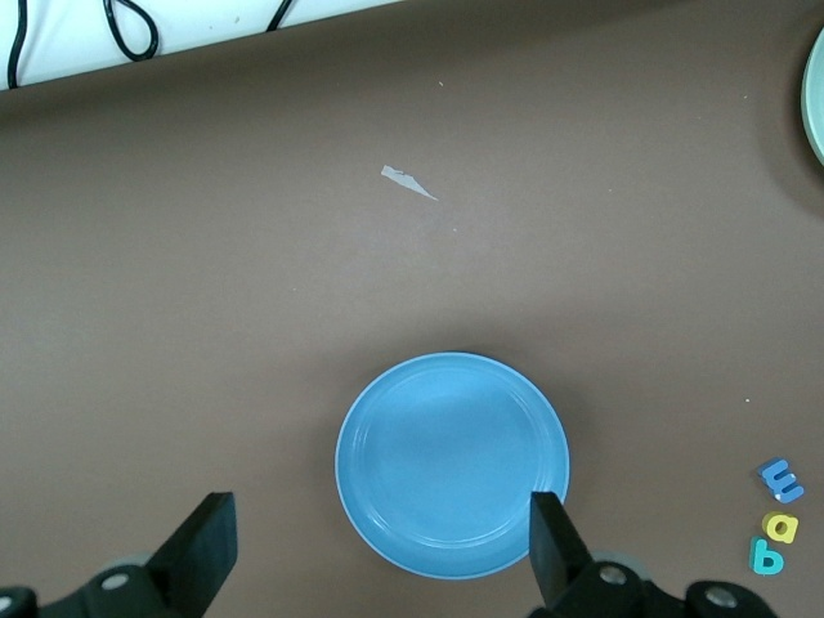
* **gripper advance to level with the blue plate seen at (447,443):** 0.270 m
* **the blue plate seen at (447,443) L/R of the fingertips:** Right
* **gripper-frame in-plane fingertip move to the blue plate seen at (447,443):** 0.037 m right, 0.075 m down
